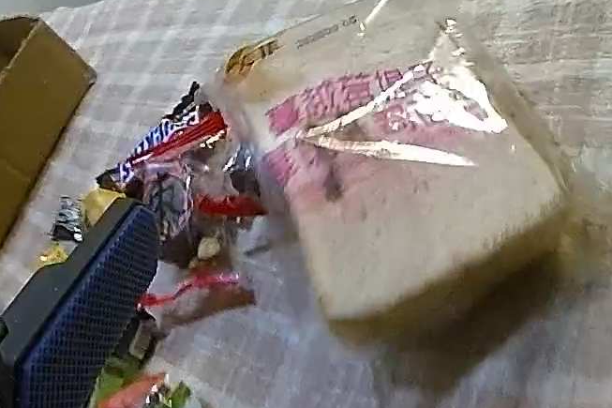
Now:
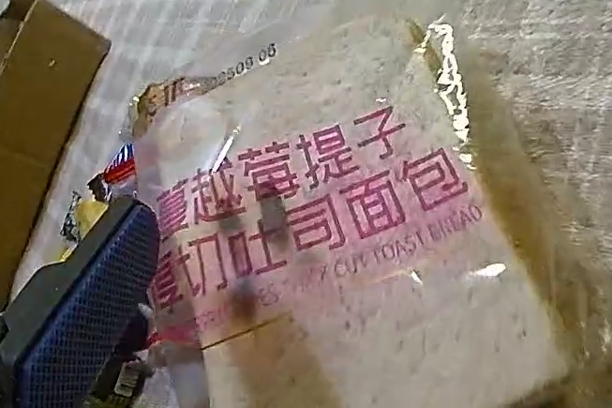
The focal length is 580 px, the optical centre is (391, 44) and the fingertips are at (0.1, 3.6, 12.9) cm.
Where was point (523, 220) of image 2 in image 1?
[521, 130]
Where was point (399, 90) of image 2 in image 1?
[436, 56]
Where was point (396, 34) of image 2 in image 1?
[427, 24]
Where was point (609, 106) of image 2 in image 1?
[563, 76]
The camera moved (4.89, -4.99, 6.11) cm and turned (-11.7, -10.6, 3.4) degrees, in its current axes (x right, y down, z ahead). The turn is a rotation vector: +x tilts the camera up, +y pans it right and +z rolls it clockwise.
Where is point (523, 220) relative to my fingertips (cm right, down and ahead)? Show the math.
Match in image 1: (521, 130)
Lens distortion: small
Corrected for the turn = (521, 130) rotated by (11.7, 10.6, -3.4) degrees = (640, 1)
Parallax in y = 1 - 220 = -219 px
Pixels from centre = 1 - 44 = -43 px
Depth = (focal length * move down - pixels from centre * move ahead) / parallax = (580 * (-4.99) - (-43) * 6.11) / (-219) = (-2894.2 - (-262.73)) / (-219) = -2631.47 / (-219) = 12.0 cm
Right of the camera: about 2.9 cm
Down from the camera: about 3.8 cm
From the fingertips = (right, down, depth) - fingertips = (2.9, 3.8, 12.0) - (0.1, 3.6, 12.9) = (2.8, 0.2, -0.9) cm
Between the fingers? maybe
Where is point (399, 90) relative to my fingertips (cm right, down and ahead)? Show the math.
Match in image 1: (436, 56)
Lens distortion: small
Corrected for the turn = (436, 56) rotated by (11.7, 10.6, -3.4) degrees = (546, -72)
Parallax in y = -72 - 90 = -162 px
Pixels from centre = -72 - 44 = -116 px
Depth = (focal length * move down - pixels from centre * move ahead) / parallax = (580 * (-4.99) - (-116) * 6.11) / (-162) = (-2894.2 - (-708.76)) / (-162) = -2185.44 / (-162) = 13.5 cm
Right of the camera = (x - centre x) * depth / focal length = (399 - 391) * 13.5 / 580 = 0.2 cm
Down from the camera = (y - centre y) * depth / focal length = (90 - 44) * 13.5 / 580 = 1.1 cm
From the fingertips = (right, down, depth) - fingertips = (0.2, 1.1, 13.5) - (0.1, 3.6, 12.9) = (0.1, -2.5, 0.6) cm
Between the fingers? no
